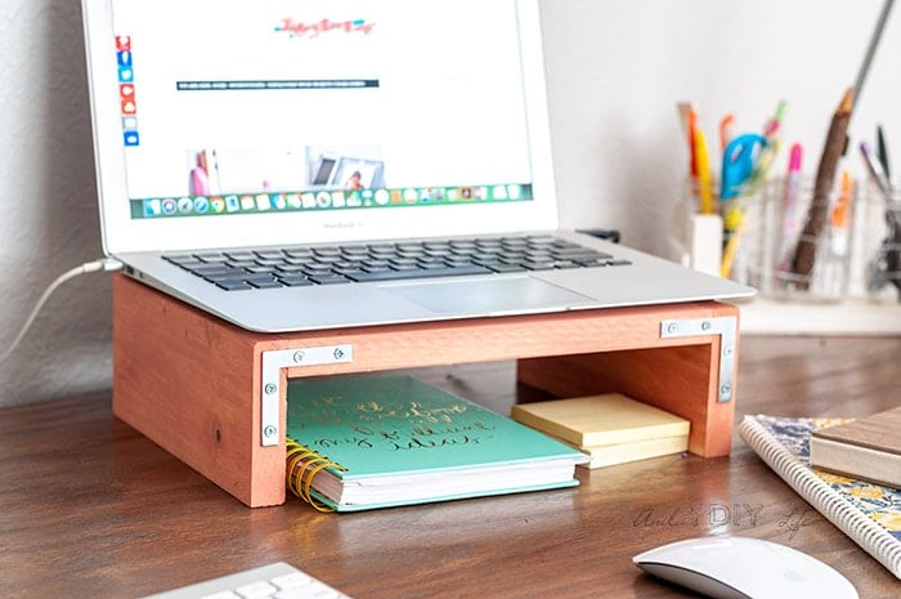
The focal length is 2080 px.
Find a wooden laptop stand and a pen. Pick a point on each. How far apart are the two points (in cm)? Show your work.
Wooden laptop stand: pixel (252, 372), depth ≈ 107.6 cm
Pen: pixel (823, 191), depth ≈ 152.1 cm
Difference across the image ≈ 39.2 cm
Depth difference = 152.1 - 107.6 = 44.5 cm
Straight-line distance = sqrt(difference across the image^2 + depth difference^2) = sqrt(39.2^2 + 44.5^2) = 59.3 cm
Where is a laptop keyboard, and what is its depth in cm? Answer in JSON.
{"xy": [388, 259], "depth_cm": 123.3}
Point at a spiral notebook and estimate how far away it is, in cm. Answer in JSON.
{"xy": [408, 445], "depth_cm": 114.2}
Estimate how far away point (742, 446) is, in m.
1.228
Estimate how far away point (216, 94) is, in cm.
125.5
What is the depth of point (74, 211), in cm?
130.6
